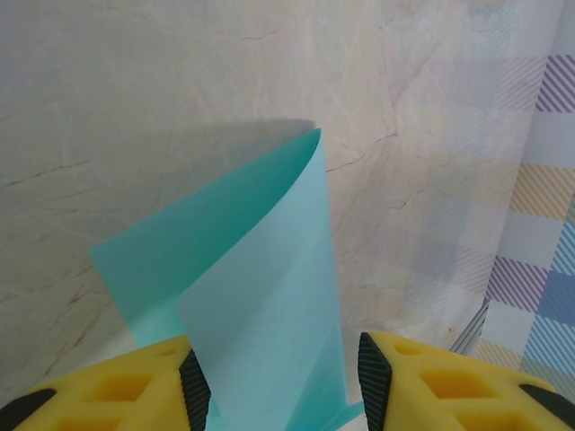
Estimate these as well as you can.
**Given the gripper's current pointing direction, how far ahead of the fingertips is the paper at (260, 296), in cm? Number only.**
3.1

